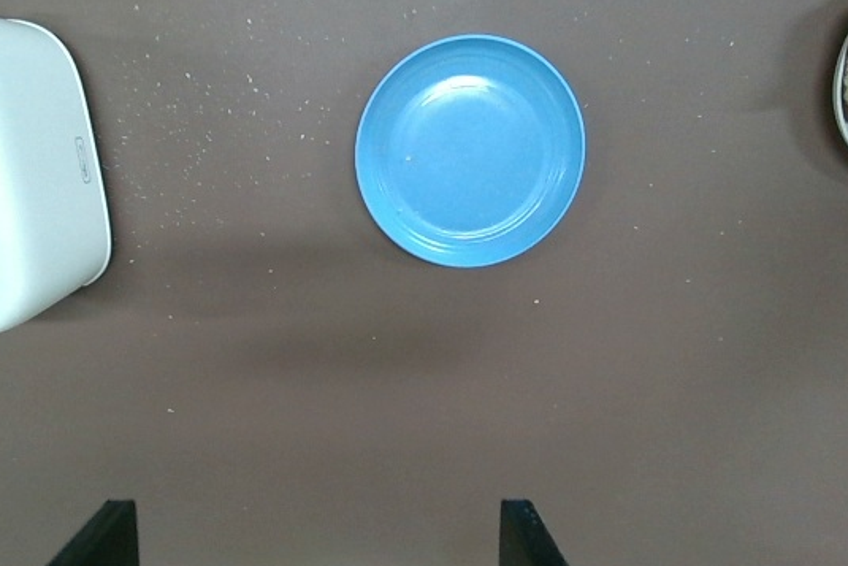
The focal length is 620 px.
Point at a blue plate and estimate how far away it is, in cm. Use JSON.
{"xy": [468, 151], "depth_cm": 54.5}
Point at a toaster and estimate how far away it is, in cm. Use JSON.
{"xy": [0, 164], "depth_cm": 39.8}
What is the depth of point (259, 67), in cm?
53.0
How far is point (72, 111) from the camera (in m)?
0.497
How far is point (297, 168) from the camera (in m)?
0.555
